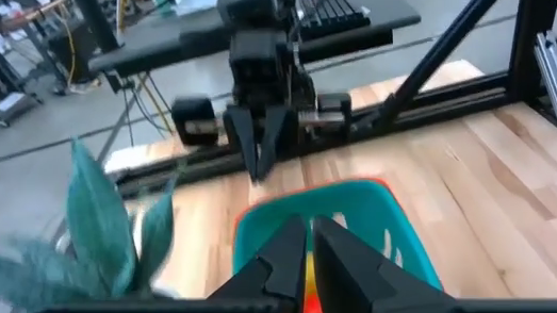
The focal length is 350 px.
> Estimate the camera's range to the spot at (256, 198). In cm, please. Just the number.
52.5
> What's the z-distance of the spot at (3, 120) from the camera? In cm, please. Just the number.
340.0
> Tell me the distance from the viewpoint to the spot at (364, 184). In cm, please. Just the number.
35.9
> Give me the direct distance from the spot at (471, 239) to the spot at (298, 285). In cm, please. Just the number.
39.3
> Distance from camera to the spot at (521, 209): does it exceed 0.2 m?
Yes
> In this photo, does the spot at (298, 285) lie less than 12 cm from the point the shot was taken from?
Yes
